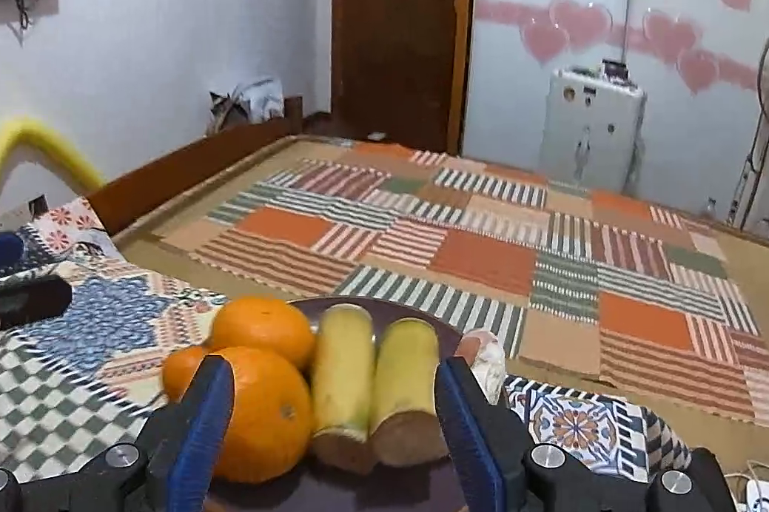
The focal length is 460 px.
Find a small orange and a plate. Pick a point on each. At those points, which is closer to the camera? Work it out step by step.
Small orange: pixel (247, 322), depth ≈ 25.6 cm
Plate: pixel (317, 509), depth ≈ 19.8 cm
Comparison: 19.8 < 25.6
Closer to the camera: plate
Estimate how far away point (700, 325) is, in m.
0.607
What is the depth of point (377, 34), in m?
2.542
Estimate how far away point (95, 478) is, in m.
0.066
